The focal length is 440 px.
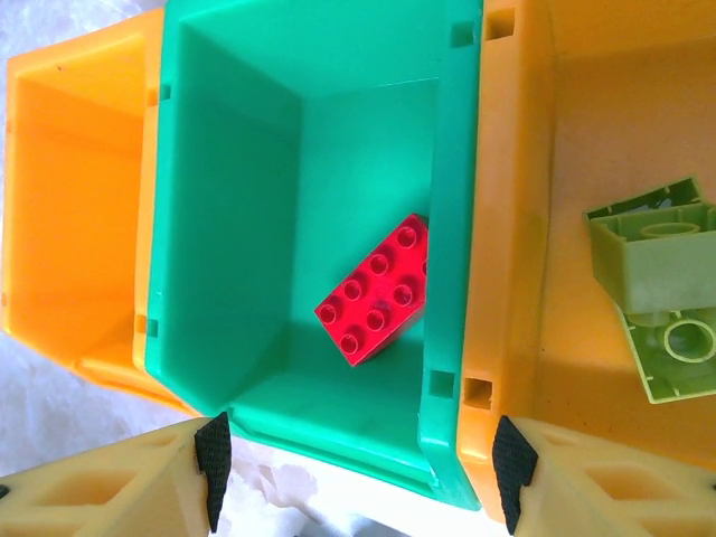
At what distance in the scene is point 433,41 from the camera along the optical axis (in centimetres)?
15.8

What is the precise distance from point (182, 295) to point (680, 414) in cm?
18.4

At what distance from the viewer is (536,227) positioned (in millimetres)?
135

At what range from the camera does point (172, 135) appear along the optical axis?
0.531ft

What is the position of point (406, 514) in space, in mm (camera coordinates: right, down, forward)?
(22, 112, 202)

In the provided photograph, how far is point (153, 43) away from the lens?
168 millimetres

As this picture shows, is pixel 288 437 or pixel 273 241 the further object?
pixel 273 241

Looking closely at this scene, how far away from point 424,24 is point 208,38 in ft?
0.26

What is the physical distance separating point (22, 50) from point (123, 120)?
213 mm

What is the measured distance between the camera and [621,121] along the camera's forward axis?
6.22 inches

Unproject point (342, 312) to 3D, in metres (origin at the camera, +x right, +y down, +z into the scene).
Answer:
(-0.007, 0.017, 0.192)

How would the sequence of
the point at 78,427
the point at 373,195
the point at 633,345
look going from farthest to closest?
the point at 78,427, the point at 373,195, the point at 633,345

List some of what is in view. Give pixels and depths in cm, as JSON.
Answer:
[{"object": "lime brick", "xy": [661, 292], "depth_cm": 10.7}, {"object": "green bin", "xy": [234, 224], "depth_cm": 19.1}]

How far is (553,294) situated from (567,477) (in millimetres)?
116

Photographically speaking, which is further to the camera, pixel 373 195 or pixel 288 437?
pixel 373 195

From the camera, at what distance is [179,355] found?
17.1 cm

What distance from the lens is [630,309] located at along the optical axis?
11.1cm

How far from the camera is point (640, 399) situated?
0.15 metres
